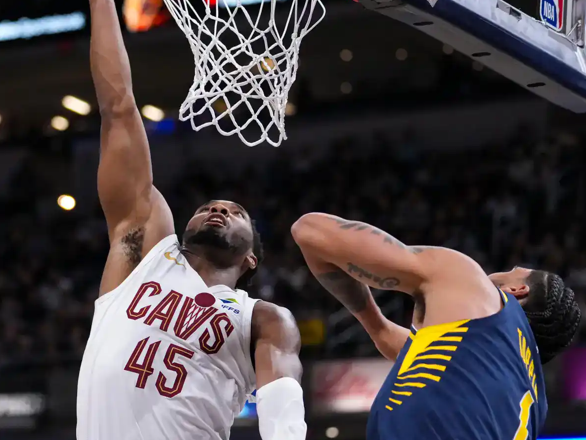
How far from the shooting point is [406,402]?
4.56 meters

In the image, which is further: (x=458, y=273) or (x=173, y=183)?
(x=173, y=183)

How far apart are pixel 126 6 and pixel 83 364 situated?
526 inches

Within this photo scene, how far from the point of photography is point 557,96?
22.1 ft

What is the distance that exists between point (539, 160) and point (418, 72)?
6.20m

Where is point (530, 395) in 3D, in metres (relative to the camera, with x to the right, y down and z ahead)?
(0.68, 0.50, 4.80)

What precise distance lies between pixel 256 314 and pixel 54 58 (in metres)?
20.6

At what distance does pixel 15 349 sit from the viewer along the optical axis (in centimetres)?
1902

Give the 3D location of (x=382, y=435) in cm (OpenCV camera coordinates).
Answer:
(24, 59, 458)

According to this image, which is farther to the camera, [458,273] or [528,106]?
[528,106]

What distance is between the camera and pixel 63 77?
89.8 feet

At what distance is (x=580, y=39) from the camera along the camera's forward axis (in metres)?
6.82

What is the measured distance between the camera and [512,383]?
466 cm

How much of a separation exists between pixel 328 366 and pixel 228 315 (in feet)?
29.9

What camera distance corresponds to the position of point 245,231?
6649 mm

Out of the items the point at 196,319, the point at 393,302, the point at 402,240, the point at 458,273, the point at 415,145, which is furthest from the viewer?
the point at 415,145

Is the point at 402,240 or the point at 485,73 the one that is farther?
the point at 485,73

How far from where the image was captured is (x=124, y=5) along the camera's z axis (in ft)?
62.5

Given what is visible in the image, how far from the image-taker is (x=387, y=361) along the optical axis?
14382 mm

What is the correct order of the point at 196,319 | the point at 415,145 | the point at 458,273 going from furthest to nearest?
the point at 415,145, the point at 196,319, the point at 458,273

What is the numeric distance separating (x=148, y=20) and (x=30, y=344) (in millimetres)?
3896

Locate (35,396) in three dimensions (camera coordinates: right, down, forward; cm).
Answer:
(-252, 173, 1647)

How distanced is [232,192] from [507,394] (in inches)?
722
